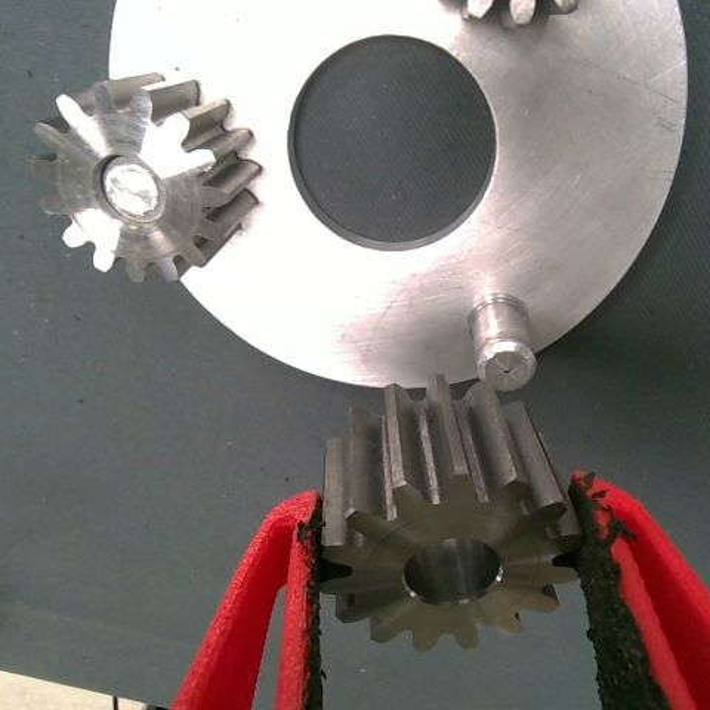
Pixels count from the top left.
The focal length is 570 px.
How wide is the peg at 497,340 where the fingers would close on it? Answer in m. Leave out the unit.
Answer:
0.014
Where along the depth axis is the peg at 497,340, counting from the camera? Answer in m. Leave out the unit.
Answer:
0.139
